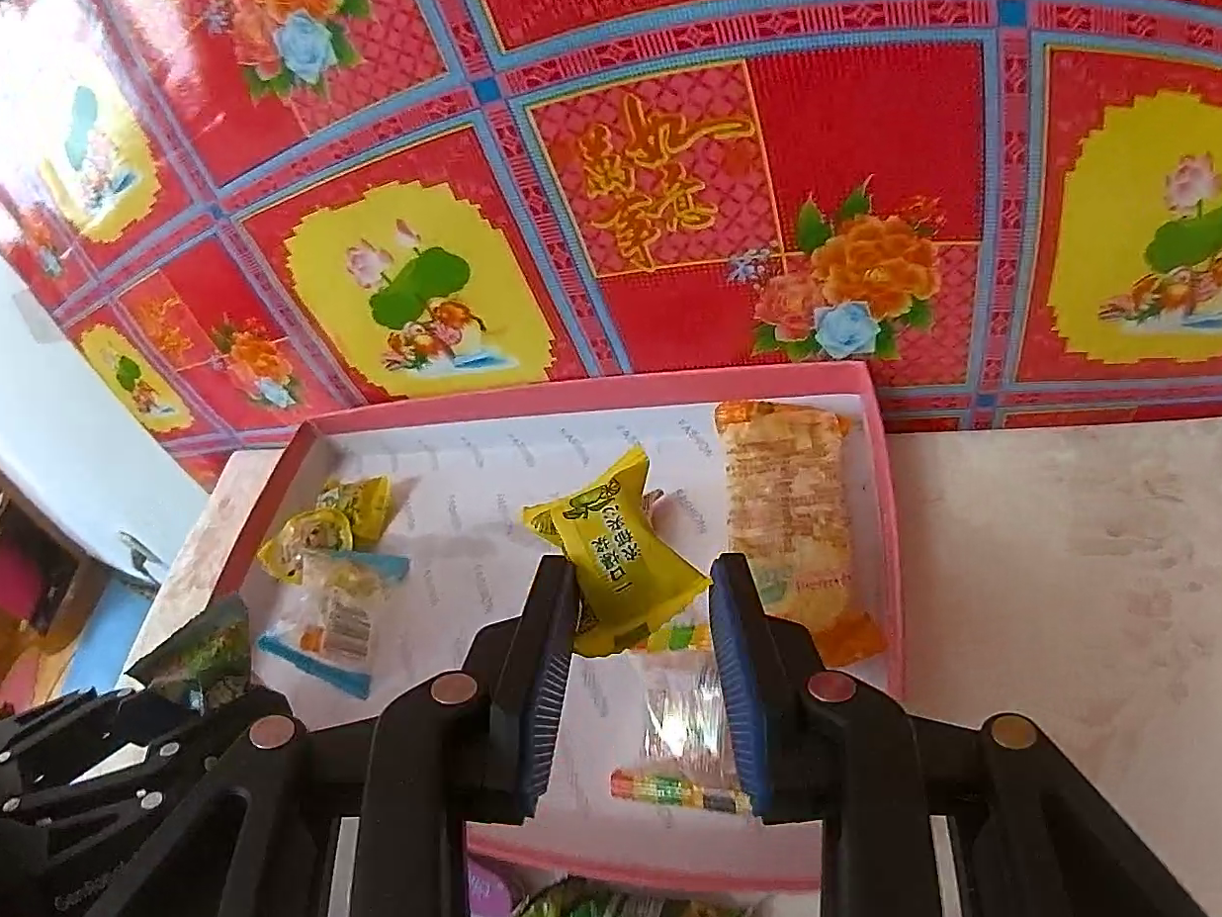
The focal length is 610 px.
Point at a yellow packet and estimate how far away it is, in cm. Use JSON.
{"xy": [307, 530], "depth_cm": 24.9}
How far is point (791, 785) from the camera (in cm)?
6.4
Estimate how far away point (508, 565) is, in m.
0.233
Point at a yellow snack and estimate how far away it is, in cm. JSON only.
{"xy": [637, 580], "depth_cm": 12.4}
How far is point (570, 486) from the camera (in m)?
0.252
